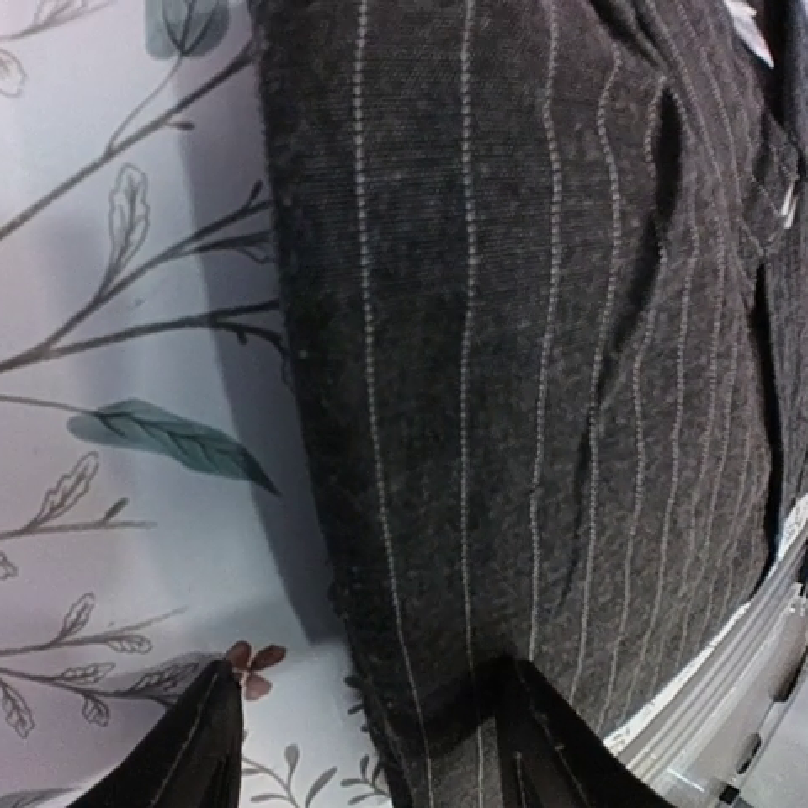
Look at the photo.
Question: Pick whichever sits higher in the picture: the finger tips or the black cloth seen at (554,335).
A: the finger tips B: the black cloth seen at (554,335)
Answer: B

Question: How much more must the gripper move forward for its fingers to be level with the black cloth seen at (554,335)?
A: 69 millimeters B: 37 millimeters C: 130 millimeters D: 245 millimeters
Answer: B

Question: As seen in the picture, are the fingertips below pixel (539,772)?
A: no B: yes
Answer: A

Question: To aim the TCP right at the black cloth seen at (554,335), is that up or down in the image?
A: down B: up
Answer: B

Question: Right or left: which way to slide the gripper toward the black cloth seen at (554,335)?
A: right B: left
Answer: A

